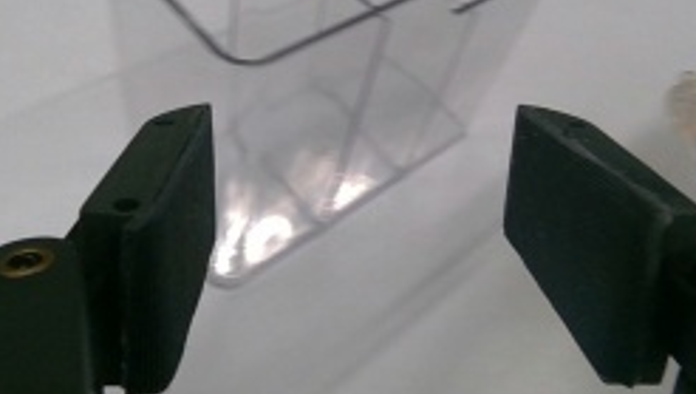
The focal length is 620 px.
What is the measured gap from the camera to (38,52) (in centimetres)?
24.0

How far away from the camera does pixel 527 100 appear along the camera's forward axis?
28.1cm

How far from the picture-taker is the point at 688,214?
0.250 ft

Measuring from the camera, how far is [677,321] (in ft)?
0.26

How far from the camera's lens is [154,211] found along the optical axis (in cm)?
7.4

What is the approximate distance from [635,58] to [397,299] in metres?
0.20

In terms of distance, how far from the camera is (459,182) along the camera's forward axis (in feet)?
0.81

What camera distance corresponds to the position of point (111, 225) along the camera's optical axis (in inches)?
2.84

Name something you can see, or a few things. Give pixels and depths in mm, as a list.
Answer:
- organizer [332,38]: 129 mm

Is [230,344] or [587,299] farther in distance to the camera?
[230,344]

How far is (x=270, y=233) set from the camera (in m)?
0.20

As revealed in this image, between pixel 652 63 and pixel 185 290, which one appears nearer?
pixel 185 290

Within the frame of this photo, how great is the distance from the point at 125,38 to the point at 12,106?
0.10 metres

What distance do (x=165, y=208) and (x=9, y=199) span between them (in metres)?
0.16

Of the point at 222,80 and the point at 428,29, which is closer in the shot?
the point at 222,80

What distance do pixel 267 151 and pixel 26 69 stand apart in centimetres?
14.2

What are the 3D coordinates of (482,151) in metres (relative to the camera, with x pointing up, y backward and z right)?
(0.019, -0.258, 0.056)

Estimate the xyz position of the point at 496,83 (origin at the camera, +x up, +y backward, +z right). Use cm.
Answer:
(5.2, -28.3, 6.8)
